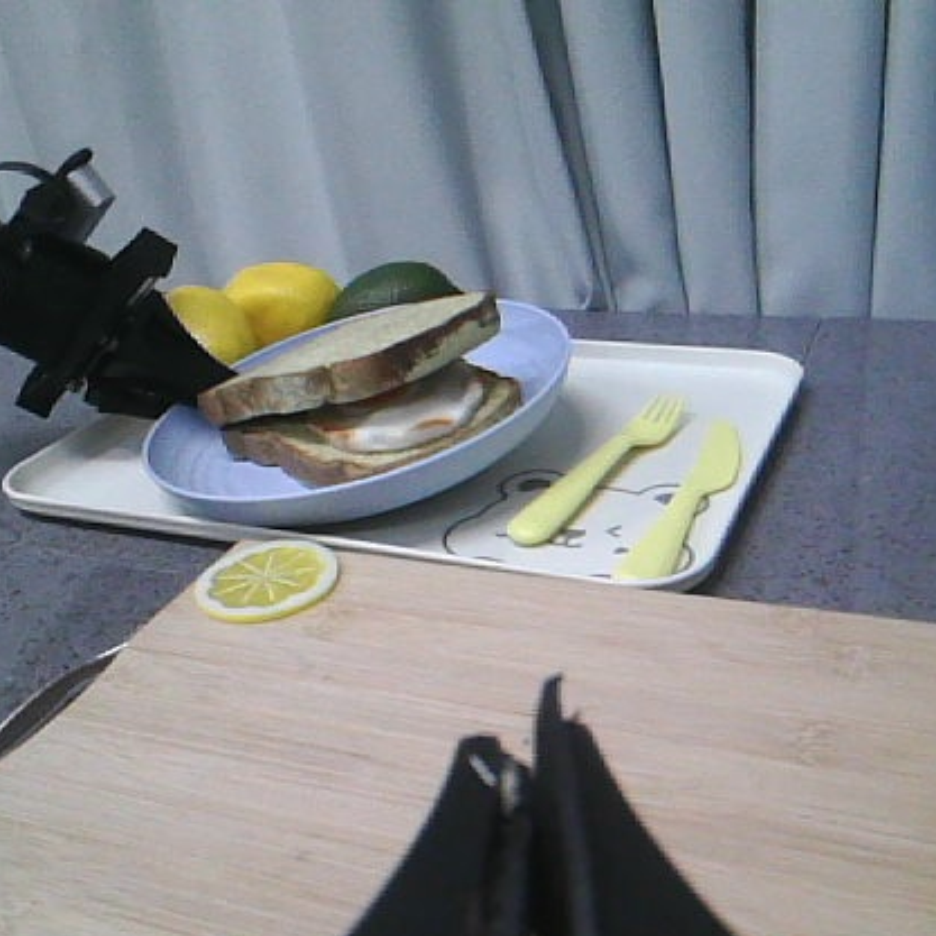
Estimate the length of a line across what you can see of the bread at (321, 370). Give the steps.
Physical size ≈ 16.0 cm
Opposite edges: (202, 410), (496, 312)
Size in pixels = √((496 − 202)² + (410 − 312)²) = 310 px
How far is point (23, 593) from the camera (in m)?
0.496
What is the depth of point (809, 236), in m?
0.705
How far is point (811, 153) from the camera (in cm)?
67.7
